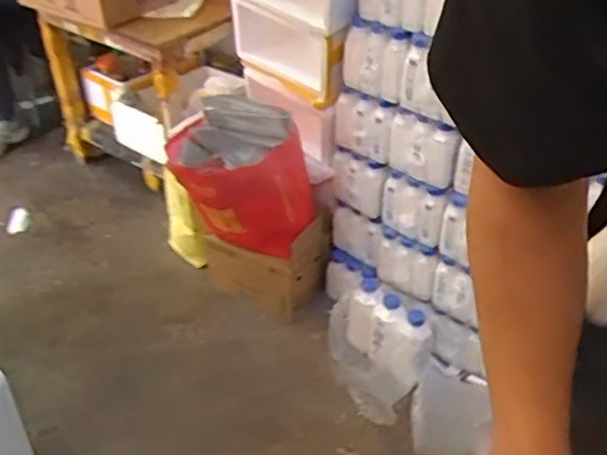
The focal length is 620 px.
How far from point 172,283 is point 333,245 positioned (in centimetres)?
44.6

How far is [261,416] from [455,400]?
42.3 centimetres

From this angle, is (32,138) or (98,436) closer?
(98,436)

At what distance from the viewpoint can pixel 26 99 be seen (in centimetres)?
243.9

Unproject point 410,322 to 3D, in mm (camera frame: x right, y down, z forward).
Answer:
(228, 203, 1310)

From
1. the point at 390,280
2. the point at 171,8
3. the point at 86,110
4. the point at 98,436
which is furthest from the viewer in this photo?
the point at 86,110

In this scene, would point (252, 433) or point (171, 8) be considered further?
point (171, 8)

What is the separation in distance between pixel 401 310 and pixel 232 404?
43.4 centimetres

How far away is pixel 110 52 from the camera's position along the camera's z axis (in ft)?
6.393

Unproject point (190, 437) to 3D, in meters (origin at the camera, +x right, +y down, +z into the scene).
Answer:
(-0.243, 0.453, 1.332)

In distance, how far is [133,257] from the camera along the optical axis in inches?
69.26

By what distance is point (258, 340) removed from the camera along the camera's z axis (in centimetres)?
151.5

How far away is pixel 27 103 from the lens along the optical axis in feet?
7.991

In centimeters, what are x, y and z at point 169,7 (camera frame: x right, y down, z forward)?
(-36.5, -59.9, 167.6)

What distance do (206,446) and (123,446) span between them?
0.173 m

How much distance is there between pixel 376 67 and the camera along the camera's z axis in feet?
4.015

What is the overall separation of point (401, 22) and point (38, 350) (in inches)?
43.52

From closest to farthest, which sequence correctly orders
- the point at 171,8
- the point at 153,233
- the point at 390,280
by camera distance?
the point at 390,280, the point at 171,8, the point at 153,233

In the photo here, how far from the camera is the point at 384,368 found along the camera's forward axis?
1.401 meters

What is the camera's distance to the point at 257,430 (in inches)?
53.09

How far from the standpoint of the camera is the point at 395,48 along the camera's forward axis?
1176mm

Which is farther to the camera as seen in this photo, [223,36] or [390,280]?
[223,36]

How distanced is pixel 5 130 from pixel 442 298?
1668 millimetres
